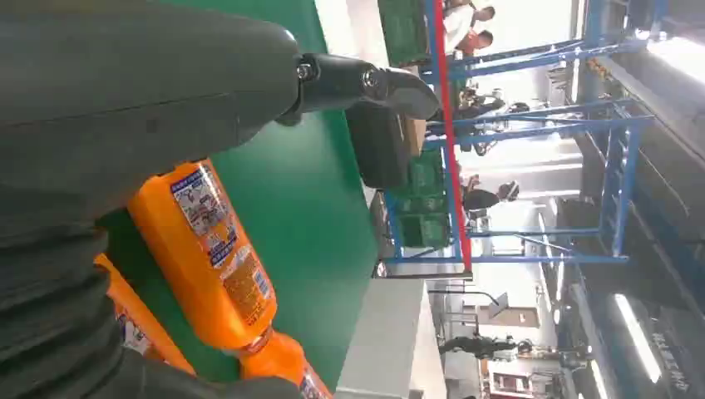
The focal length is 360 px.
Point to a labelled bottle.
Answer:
(208, 250)

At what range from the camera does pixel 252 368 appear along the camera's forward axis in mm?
376

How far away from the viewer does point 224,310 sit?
11.60 inches

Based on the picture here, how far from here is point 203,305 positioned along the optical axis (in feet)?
0.94
